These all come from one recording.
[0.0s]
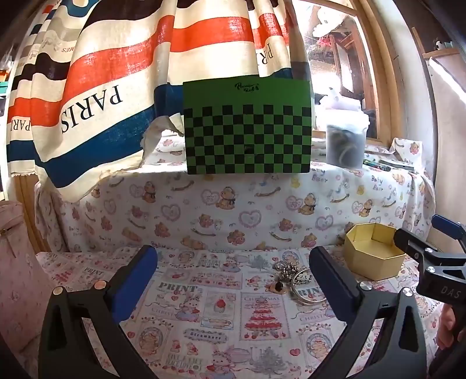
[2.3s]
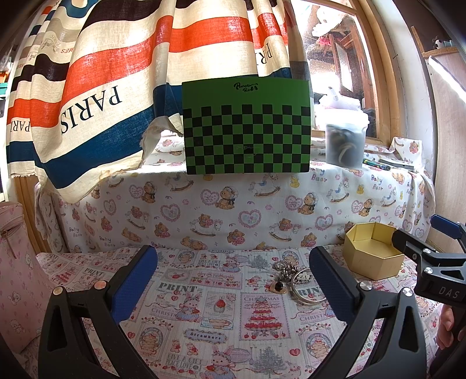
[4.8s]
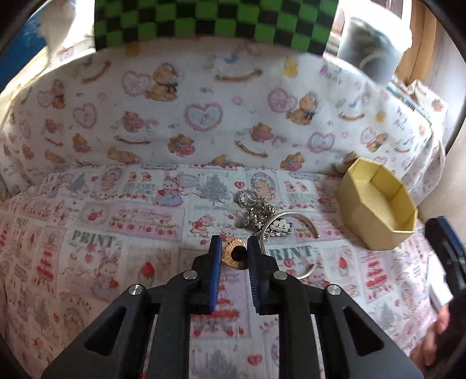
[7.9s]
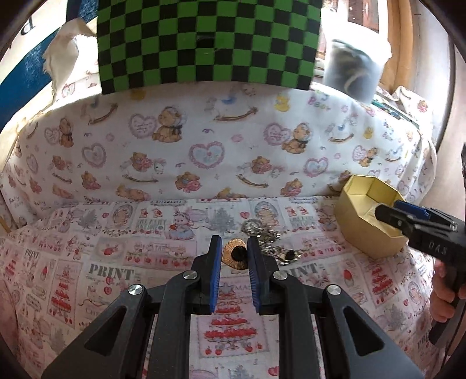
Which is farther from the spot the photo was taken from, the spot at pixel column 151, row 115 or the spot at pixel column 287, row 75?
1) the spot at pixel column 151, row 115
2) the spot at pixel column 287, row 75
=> 1
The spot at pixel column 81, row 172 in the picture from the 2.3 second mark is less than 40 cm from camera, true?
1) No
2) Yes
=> 2
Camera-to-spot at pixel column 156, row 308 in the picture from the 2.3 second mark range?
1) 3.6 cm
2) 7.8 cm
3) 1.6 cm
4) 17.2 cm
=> 4
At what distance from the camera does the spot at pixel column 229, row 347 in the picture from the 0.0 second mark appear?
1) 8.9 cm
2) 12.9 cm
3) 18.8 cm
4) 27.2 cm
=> 2
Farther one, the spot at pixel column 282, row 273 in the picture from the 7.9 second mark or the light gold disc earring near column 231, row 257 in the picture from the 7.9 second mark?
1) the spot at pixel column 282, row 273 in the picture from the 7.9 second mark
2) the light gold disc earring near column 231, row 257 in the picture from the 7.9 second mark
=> 2
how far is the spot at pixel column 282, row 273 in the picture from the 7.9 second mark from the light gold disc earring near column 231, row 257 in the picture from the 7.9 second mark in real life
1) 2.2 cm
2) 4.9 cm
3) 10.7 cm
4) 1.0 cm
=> 2
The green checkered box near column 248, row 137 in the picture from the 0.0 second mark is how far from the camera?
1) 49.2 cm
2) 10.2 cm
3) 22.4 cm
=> 3
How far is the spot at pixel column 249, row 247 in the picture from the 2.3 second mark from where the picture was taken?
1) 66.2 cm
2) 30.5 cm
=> 2
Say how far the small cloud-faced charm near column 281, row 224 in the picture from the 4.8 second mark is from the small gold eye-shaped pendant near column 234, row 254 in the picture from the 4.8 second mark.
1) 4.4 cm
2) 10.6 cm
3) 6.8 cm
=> 3
